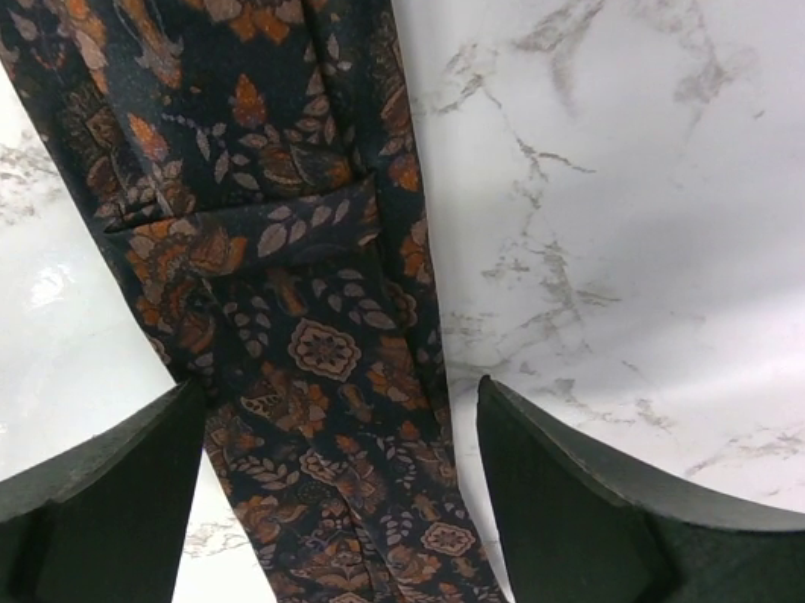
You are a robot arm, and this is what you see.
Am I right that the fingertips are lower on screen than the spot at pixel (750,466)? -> no
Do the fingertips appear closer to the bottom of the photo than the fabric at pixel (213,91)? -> yes
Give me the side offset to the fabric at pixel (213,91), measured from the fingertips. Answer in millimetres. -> 19 left
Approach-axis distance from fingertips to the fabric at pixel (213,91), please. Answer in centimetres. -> 0.7
